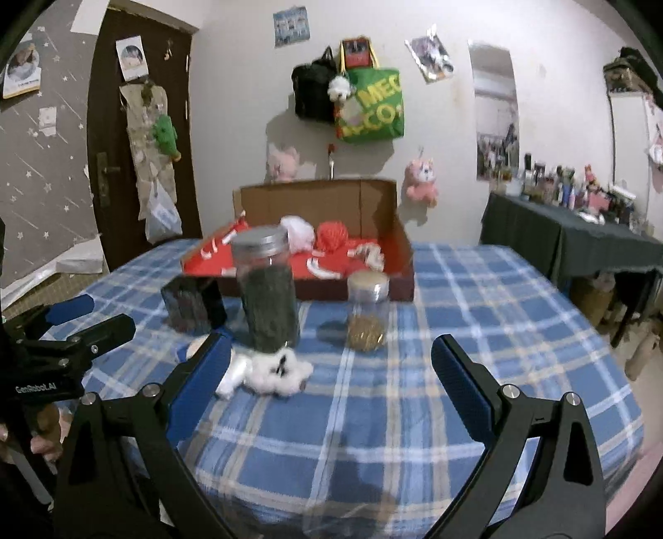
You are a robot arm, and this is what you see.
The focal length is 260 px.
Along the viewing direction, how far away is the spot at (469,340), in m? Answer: around 0.251 m
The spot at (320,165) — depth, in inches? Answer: around 52.6 in
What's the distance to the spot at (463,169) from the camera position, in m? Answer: around 1.197 m
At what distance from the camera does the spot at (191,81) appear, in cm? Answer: around 120.2 cm
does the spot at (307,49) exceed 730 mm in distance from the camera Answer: yes
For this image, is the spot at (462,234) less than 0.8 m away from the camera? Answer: no
